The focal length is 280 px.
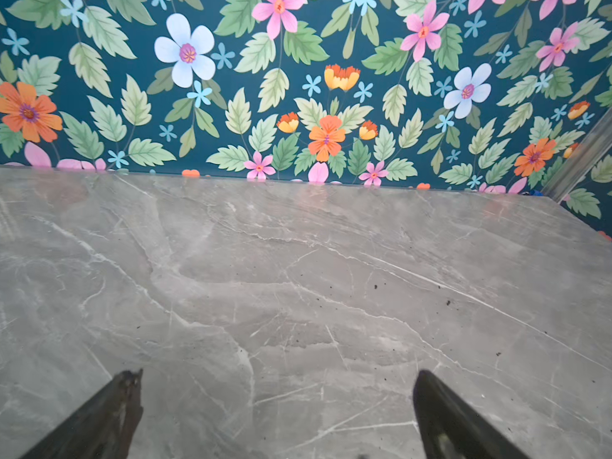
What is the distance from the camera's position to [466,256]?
478 millimetres

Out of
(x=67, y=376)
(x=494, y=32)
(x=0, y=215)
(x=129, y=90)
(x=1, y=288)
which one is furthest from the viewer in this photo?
(x=494, y=32)

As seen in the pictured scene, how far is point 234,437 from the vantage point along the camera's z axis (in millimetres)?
225

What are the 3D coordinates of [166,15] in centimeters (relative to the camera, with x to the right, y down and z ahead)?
(-19.6, -28.0, 36.9)

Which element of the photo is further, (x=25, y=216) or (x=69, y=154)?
(x=69, y=154)

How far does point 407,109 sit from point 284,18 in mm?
271

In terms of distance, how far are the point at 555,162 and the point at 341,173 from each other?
1.680 ft

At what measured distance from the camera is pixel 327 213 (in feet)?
1.590

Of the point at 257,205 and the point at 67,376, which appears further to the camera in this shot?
the point at 257,205

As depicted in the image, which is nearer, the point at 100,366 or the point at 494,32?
the point at 100,366

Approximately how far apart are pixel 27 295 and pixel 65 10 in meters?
0.347

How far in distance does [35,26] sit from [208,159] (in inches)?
11.00

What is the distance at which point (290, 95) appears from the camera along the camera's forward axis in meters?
0.477

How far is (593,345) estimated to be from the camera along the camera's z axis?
395mm

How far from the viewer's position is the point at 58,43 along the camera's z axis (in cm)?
35.2

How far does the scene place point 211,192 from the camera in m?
0.458

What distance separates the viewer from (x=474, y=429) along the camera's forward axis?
0.239ft

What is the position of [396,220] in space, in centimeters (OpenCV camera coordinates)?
(15.5, -1.5, 51.4)

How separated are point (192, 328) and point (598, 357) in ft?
1.601

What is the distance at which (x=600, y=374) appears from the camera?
1.195 feet

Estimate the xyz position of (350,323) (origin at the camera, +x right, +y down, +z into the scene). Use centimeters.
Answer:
(4.9, 10.3, 33.4)

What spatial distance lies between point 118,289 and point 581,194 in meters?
0.944

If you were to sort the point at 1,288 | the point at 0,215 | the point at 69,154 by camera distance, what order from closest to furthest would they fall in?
the point at 1,288
the point at 0,215
the point at 69,154
